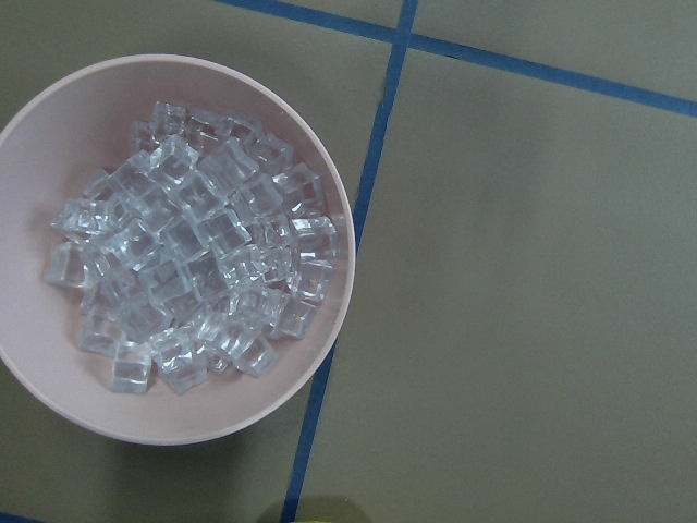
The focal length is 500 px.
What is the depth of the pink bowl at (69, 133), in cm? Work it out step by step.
Physical size ≈ 20.0 cm
Edge pixels: (177, 56), (177, 444)
Size in the image = 444 - 56 = 388 px
Distance from the camera = focal length × physical size / size in the image = 500 × 20.0 / 388 = 25.8 cm
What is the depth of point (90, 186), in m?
0.316
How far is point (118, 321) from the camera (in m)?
0.308
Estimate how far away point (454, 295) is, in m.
0.357
